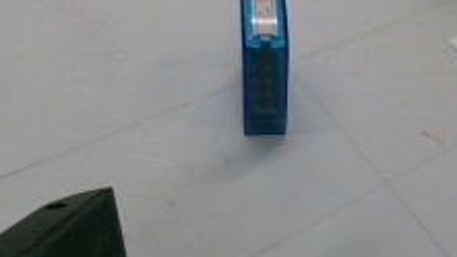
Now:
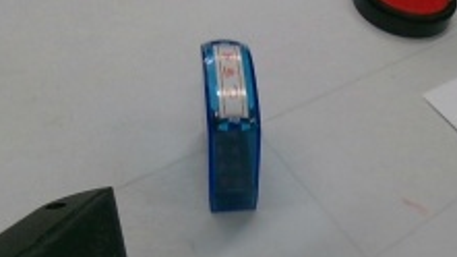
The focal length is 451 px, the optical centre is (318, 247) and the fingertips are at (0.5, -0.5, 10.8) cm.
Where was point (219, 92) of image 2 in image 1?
[253, 19]
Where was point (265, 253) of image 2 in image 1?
[292, 172]
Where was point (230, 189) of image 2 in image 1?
[262, 111]
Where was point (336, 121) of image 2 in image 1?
[363, 61]
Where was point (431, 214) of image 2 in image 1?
[449, 145]
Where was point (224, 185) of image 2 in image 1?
[256, 106]
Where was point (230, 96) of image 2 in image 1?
[263, 23]
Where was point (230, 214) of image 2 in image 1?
[261, 137]
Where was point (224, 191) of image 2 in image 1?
[256, 114]
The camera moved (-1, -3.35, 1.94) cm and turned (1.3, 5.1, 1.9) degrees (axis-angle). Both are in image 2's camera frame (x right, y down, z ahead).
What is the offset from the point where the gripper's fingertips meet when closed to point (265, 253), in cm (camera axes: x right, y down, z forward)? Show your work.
Match in image 1: (292, 172)
Lens distortion: small
With the camera's turn undone = (292, 172) rotated by (-1.3, -5.1, -1.9) degrees = (249, 183)
Parallax in y = 183 - 253 = -70 px
Pixels from centre = 183 - 247 = -64 px
Depth = (focal length * move down - pixels from centre * move ahead) / parallax = (451 * (-3.35) - (-64) * 1.94) / (-70) = (-1510.85 - (-124.16)) / (-70) = -1386.69 / (-70) = 19.8 cm
Right of the camera = (x - centre x) * depth / focal length = (265 - 318) * 19.8 / 451 = -2.3 cm
Down from the camera = (y - centre y) * depth / focal length = (253 - 247) * 19.8 / 451 = 0.3 cm
From the fingertips = (right, down, depth) - fingertips = (-2.3, 0.3, 19.8) - (0.5, -0.5, 10.8) = (-2.8, 0.8, 9.0) cm
Between the fingers? no
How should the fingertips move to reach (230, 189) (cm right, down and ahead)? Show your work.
Match in image 1: (262, 111)
Lens distortion: small
With the camera's turn undone = (262, 111) rotated by (-1.3, -5.1, -1.9) degrees = (217, 123)
Parallax in y = 123 - 189 = -66 px
Pixels from centre = 123 - 247 = -124 px
Depth = (focal length * move down - pixels from centre * move ahead) / parallax = (451 * (-3.35) - (-124) * 1.94) / (-66) = (-1510.85 - (-240.56)) / (-66) = -1270.29 / (-66) = 19.2 cm
Right of the camera = (x - centre x) * depth / focal length = (230 - 318) * 19.2 / 451 = -3.7 cm
Down from the camera = (y - centre y) * depth / focal length = (189 - 247) * 19.2 / 451 = -2.5 cm
From the fingertips = (right, down, depth) - fingertips = (-3.7, -2.5, 19.2) - (0.5, -0.5, 10.8) = (-4.2, -2.0, 8.4) cm
Between the fingers? no
